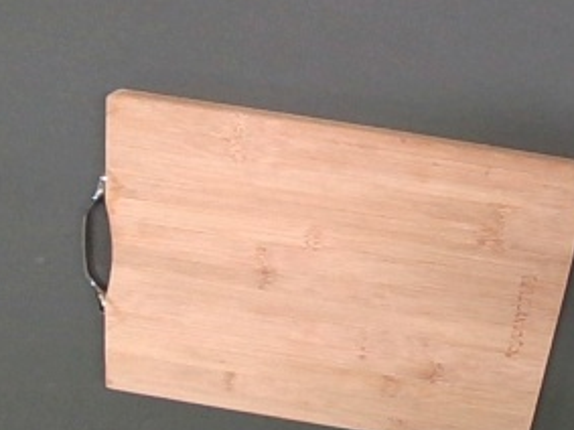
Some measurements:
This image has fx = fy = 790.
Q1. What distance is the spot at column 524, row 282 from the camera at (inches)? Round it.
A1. 21

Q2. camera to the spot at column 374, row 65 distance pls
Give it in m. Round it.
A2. 0.52

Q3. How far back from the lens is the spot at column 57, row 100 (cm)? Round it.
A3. 57

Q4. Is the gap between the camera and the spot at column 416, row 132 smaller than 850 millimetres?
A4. Yes.

